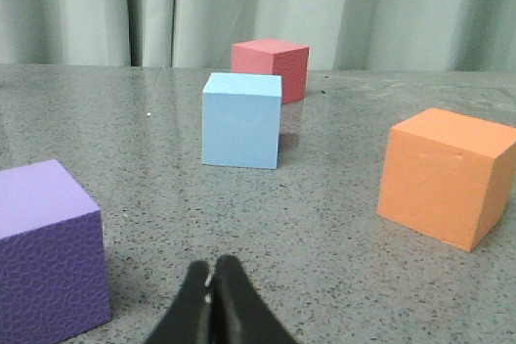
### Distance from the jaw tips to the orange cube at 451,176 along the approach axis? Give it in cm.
16.0 centimeters.

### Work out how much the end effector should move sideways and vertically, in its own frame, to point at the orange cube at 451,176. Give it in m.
0.133 meters right / 0.033 meters down.

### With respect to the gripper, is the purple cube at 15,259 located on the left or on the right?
Left.

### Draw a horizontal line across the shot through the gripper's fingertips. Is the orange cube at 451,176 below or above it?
Above.

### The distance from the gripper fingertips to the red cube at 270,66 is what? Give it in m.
0.414 meters.

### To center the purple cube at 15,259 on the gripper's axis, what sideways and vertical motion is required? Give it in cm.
8.0 centimeters left / 3.0 centimeters down.

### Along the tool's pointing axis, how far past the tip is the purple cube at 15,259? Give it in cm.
6.5 centimeters.

